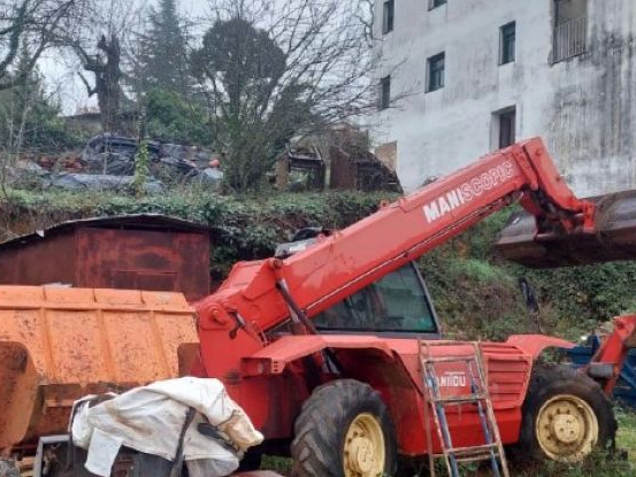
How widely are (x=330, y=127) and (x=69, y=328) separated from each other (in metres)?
13.4

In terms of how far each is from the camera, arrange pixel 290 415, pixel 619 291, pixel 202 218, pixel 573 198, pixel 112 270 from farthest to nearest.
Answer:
pixel 619 291 > pixel 202 218 > pixel 112 270 > pixel 573 198 > pixel 290 415

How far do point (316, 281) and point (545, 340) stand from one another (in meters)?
2.51

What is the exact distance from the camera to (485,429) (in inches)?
292

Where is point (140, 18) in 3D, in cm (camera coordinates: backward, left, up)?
(-3257, 651, 808)

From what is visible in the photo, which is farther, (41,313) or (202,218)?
(202,218)

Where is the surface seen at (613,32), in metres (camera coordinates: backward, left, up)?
(-23.80, -7.68, 5.36)

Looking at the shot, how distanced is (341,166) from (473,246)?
3495mm

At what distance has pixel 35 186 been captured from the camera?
17.4 metres

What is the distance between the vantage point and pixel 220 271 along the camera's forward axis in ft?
53.6

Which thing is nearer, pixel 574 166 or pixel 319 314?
pixel 319 314

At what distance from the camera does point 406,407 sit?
7286mm

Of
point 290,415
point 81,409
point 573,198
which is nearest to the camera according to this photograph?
point 81,409

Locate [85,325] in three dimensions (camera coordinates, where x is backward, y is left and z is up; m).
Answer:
(-5.99, 1.58, -0.59)

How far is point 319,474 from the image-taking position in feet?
20.4

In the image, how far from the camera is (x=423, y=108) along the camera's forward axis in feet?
96.0

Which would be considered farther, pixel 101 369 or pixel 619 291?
pixel 619 291

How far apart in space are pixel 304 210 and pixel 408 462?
1066 centimetres

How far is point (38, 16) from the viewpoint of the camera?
79.8 ft

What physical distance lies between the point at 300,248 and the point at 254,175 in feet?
35.3

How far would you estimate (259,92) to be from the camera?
18.2m

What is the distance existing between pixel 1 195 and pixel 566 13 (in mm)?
16744

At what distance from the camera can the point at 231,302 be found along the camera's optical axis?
6910 millimetres
